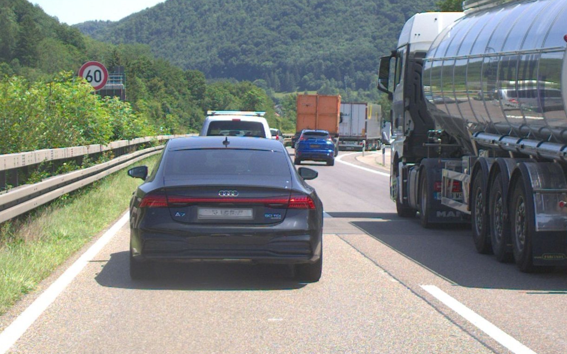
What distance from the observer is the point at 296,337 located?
1149 cm

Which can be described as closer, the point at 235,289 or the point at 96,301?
the point at 96,301

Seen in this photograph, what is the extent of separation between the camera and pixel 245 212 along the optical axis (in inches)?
572

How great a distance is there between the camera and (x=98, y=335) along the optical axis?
1151cm

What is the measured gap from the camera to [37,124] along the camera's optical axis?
74.1 ft

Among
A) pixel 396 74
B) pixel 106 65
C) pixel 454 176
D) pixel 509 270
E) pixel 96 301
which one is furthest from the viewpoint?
pixel 106 65

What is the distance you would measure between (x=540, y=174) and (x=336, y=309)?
4525mm

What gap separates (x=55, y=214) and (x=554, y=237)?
339 inches

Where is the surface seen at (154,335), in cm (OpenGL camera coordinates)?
(-94, -115, -1164)

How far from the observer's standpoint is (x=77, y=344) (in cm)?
1093

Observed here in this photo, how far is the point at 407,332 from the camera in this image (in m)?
11.9

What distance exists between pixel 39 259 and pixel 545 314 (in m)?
5.50

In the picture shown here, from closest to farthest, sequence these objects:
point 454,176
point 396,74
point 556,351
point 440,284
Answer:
1. point 556,351
2. point 440,284
3. point 454,176
4. point 396,74

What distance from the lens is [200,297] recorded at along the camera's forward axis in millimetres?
14070

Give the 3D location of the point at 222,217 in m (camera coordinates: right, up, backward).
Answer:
(-0.56, -0.36, -14.52)

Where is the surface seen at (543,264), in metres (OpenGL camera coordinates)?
(2.68, -0.90, -16.59)

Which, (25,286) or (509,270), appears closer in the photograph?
(25,286)

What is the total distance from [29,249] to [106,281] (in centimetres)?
213

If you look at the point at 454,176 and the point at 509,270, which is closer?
the point at 509,270

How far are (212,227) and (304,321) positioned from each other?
7.29 ft

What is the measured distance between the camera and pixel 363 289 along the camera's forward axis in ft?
49.0

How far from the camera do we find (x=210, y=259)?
1440cm

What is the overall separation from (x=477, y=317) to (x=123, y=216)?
13.4m
